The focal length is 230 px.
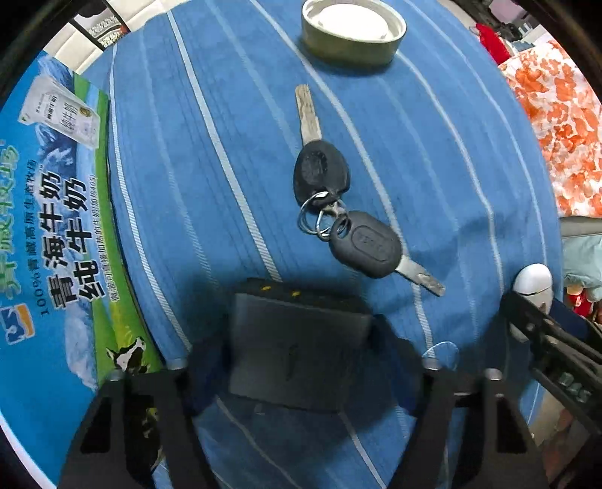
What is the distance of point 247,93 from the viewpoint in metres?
0.10

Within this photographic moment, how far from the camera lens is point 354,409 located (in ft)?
0.39

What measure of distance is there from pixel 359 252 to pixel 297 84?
9.9cm

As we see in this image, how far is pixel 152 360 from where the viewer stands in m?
0.11

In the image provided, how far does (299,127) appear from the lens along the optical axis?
0.11 meters

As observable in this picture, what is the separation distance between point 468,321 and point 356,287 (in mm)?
81

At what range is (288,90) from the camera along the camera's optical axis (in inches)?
4.11

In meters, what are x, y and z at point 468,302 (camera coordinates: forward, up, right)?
(0.112, -0.028, 0.101)

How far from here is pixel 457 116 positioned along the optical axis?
0.10 meters

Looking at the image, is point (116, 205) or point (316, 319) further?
point (116, 205)

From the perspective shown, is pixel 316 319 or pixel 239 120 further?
pixel 239 120

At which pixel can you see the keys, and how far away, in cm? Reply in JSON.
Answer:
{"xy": [338, 210], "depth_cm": 10.7}

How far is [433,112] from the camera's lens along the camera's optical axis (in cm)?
10.4

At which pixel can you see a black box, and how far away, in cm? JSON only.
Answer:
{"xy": [297, 345], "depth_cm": 8.6}

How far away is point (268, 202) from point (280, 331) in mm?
61

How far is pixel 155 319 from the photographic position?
114mm

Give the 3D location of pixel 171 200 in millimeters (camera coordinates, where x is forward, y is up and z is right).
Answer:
(109, 30, -72)

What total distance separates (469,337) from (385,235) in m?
0.09
